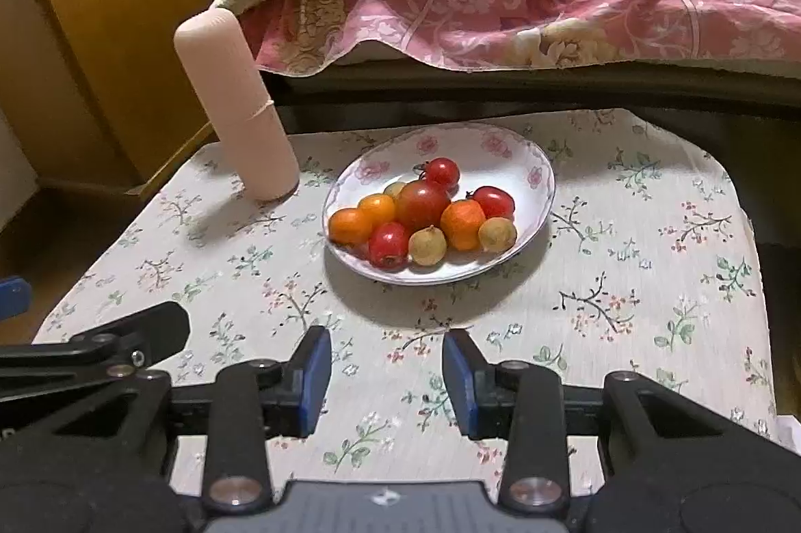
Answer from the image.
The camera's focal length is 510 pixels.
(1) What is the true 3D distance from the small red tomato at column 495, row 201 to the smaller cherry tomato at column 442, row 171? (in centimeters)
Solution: 6.2 cm
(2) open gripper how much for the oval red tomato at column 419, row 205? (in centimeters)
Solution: 3.4 cm
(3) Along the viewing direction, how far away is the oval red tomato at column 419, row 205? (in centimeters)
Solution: 37.6 cm
